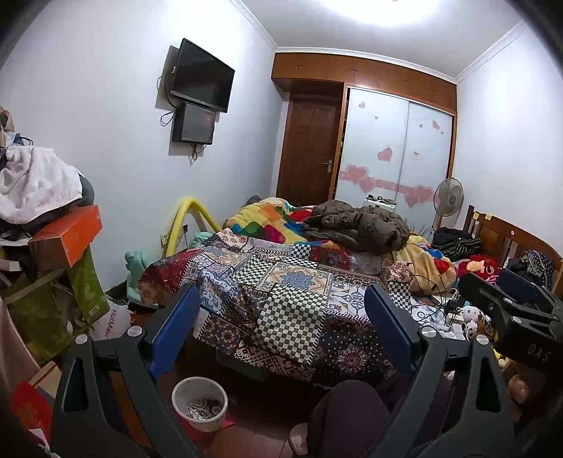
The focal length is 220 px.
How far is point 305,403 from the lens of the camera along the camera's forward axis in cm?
68.3

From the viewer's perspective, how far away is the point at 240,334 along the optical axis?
62.7 cm

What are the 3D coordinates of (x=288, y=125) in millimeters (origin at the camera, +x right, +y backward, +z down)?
(111, -3194, -1622)

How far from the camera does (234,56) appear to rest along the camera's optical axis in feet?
5.22

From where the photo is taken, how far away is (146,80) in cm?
88.9

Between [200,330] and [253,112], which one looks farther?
[253,112]

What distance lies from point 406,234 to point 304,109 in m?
2.78

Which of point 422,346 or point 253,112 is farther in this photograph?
point 253,112

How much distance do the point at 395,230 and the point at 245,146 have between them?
201.0 centimetres

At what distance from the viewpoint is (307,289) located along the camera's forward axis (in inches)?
29.52

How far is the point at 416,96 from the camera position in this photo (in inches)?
78.35

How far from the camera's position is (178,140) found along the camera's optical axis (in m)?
1.29

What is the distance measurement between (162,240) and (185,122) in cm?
87.2

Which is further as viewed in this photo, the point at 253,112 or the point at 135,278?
the point at 253,112

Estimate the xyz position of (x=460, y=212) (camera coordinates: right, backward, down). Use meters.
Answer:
(2.062, -1.865, -0.172)

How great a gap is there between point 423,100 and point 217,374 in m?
3.33

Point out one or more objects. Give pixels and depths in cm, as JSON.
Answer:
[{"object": "small pale bin", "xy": [200, 403], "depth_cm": 58.0}, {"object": "brown coat", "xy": [359, 226], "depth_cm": 99.6}, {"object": "dark television", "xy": [202, 76], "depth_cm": 123.6}, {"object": "bed", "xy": [282, 299], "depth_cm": 67.1}, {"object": "smaller screen", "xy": [194, 123], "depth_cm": 135.9}, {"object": "wardrobe", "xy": [394, 152], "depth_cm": 231.1}]

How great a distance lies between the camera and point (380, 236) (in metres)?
0.89
